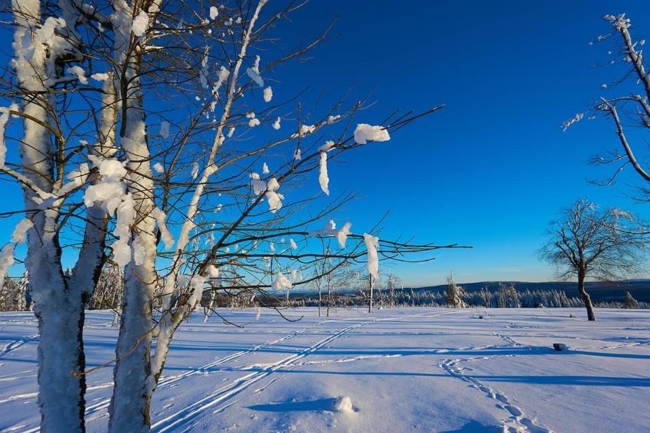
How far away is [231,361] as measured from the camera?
822 cm

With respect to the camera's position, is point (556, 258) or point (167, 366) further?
point (556, 258)

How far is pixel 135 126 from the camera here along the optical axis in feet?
5.65

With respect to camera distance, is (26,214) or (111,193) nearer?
(111,193)

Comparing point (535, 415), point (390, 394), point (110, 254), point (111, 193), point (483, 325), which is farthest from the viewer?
point (483, 325)

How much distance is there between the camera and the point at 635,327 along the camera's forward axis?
45.1 feet

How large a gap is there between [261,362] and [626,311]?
33.1m

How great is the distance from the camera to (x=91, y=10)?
1888mm

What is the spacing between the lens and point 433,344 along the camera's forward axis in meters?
9.84

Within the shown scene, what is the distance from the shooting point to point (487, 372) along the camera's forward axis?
6184 millimetres

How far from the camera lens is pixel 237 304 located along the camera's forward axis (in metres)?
1.87

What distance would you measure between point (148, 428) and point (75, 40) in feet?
7.33

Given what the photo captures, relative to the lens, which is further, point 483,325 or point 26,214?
point 483,325

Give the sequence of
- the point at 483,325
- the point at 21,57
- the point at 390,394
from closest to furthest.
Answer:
the point at 21,57, the point at 390,394, the point at 483,325

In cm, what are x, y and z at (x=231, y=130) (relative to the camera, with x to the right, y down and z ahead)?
(-66, -60, 213)

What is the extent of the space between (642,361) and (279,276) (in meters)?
9.80

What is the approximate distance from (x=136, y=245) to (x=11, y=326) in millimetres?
22688

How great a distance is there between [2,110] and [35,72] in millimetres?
714

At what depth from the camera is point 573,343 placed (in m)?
9.52

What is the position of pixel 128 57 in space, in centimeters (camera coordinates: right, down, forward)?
(-76, -61, 117)

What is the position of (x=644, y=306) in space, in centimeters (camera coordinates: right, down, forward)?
(5054, 1420, 4781)

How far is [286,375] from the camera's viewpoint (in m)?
6.55

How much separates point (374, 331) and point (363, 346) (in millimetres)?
4530
